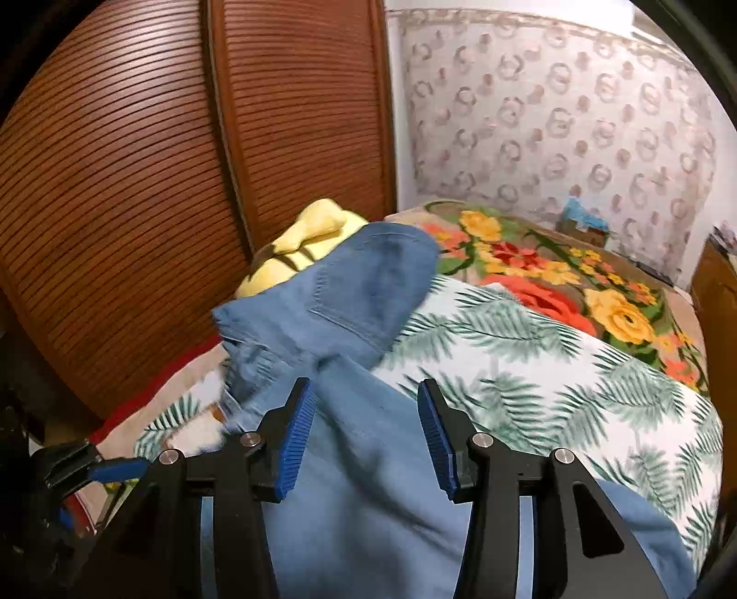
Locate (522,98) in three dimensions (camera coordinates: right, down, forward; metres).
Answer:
(0.945, -1.306, 1.113)

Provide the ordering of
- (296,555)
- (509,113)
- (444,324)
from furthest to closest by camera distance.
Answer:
(509,113) > (444,324) > (296,555)

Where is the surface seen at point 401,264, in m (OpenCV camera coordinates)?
(0.043, -0.060, 0.319)

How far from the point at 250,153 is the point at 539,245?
1.059 metres

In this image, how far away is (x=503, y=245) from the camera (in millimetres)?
948

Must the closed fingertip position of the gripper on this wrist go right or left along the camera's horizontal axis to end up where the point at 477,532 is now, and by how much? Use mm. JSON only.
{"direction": "right", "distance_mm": 24}

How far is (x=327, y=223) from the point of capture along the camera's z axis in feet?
1.988

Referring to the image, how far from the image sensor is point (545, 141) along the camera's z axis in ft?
3.932

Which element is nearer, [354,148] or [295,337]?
[295,337]

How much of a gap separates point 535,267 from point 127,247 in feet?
3.875

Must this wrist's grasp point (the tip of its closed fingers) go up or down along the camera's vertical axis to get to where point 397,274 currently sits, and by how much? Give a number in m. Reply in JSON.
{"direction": "up", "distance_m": 0.084}

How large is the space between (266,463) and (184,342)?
2.482 feet

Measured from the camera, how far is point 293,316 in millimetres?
278

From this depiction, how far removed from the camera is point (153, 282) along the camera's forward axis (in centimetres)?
54.0

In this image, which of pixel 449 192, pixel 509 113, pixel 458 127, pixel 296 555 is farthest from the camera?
pixel 449 192

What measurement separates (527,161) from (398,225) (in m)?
1.633

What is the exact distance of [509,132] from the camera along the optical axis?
1.305 m

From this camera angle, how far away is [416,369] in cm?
28.1

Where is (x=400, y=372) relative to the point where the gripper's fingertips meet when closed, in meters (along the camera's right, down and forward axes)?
(0.036, 0.021, 0.151)

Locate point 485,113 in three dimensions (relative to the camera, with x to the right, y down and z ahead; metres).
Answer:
(0.759, -1.276, 1.315)

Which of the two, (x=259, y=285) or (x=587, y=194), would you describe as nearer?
(x=259, y=285)

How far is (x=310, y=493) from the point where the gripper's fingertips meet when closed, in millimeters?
104

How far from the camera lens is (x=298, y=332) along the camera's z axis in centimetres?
26.7

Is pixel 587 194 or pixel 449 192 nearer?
pixel 587 194

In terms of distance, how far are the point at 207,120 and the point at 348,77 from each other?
1.709ft

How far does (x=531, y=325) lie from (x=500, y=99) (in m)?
1.729

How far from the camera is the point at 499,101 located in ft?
3.963
